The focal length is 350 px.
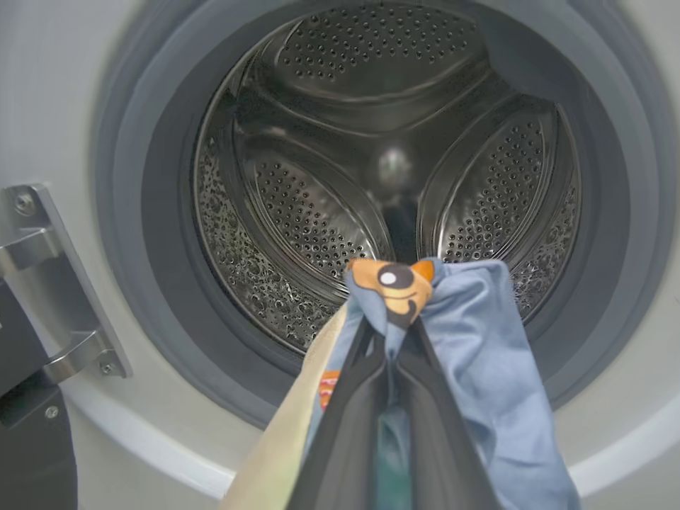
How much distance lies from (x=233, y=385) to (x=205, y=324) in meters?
0.048

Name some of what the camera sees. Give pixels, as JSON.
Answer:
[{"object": "clothes", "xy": [490, 354]}]

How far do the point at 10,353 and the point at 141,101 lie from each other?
14.7cm

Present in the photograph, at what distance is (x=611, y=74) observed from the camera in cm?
14.7

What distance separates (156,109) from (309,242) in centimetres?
39.5

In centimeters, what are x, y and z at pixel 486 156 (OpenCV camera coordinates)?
(20.3, -13.6, 46.4)

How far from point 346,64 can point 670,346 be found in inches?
17.08

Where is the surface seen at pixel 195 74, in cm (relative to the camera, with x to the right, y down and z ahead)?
(-6.6, -8.4, 17.2)

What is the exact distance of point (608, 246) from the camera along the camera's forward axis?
7.89 inches

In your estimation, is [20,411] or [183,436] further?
[183,436]

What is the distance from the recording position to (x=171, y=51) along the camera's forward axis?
161mm

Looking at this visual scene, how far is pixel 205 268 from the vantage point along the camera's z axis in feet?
0.931

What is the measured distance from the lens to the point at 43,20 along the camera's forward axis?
162 mm

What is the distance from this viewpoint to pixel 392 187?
0.495 m

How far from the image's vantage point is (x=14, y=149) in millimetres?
190

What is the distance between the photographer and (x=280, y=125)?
0.477m

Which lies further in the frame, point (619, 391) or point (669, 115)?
point (619, 391)

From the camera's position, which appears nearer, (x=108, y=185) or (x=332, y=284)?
(x=108, y=185)
